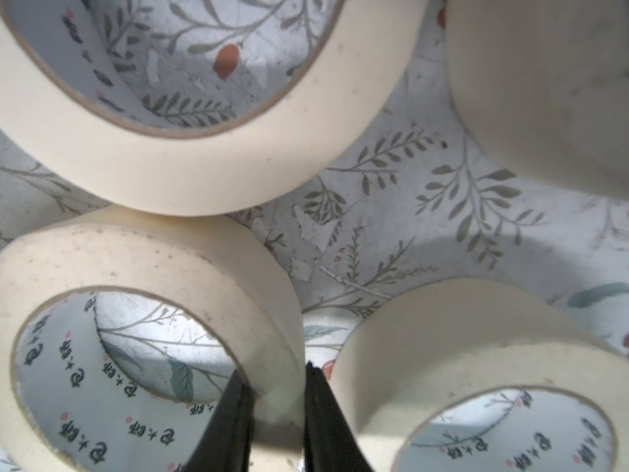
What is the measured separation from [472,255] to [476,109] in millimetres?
56

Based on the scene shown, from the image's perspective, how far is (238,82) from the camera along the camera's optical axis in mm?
89

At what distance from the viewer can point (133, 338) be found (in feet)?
0.378

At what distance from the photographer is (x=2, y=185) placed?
0.088 m

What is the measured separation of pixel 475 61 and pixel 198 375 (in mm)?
157

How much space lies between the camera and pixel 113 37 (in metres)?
0.080

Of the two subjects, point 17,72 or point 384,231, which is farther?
point 384,231

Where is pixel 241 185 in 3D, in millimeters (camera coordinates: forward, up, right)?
(69, 13, -20)

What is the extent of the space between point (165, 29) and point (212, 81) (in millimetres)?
20

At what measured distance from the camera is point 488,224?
11.6 cm

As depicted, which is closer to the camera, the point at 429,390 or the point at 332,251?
the point at 429,390

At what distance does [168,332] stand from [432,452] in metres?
0.150

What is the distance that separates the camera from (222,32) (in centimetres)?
8.4

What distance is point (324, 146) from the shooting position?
0.067 metres

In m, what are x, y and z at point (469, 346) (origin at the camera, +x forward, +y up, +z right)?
(0.091, -0.032, 0.048)

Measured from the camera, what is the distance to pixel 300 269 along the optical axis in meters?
0.114

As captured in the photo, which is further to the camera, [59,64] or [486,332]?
[486,332]

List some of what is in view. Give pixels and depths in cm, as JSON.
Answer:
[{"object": "art tape roll", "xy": [135, 262], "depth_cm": 6.5}]
